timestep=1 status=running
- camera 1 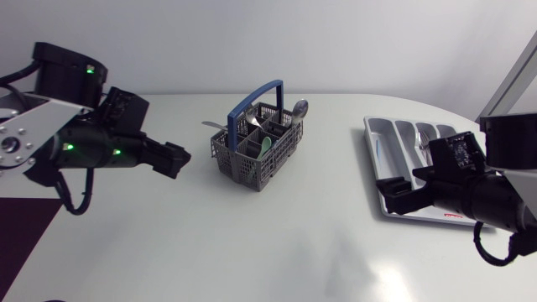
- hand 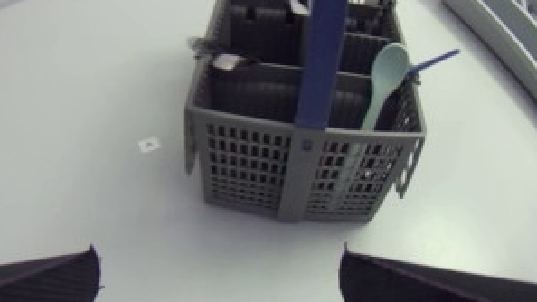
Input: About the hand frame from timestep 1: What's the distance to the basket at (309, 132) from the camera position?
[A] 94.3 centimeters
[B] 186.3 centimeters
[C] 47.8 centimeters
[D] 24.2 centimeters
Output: D
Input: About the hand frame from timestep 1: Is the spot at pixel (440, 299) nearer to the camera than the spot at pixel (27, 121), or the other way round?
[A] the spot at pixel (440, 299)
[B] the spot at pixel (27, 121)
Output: A
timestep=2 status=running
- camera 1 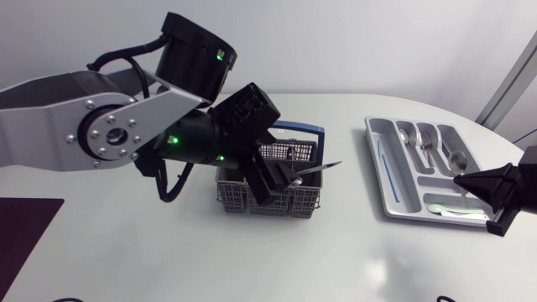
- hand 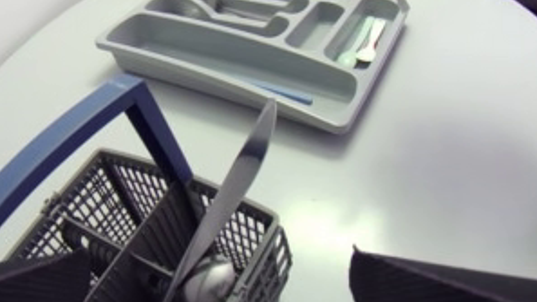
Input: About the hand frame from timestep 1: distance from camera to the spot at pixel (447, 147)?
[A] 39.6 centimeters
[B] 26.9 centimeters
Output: A
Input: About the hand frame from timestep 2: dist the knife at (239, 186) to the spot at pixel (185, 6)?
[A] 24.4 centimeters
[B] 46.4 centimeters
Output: B
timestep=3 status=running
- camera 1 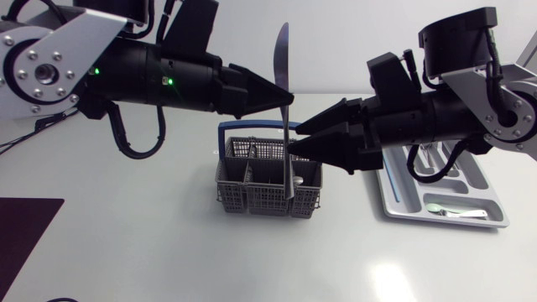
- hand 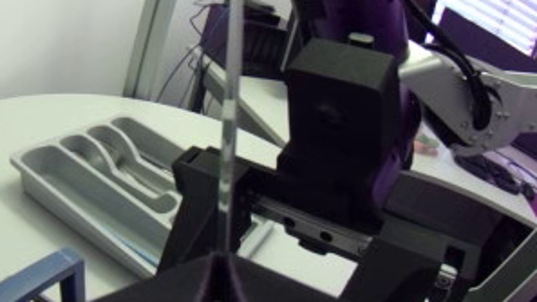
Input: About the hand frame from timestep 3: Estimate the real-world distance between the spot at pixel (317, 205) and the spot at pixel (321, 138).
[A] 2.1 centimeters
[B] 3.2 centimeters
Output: B
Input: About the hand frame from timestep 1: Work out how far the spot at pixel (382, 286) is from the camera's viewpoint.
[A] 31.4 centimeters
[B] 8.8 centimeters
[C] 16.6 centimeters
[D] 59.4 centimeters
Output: B
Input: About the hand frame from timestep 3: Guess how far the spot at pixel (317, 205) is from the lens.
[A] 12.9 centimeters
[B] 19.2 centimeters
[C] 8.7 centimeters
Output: B
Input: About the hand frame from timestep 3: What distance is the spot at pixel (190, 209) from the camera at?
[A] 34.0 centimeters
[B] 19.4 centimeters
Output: B
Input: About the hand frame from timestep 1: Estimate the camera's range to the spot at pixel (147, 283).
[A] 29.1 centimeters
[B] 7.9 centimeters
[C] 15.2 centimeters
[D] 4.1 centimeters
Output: A
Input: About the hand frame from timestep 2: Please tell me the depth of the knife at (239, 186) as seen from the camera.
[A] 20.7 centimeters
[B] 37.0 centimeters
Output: A
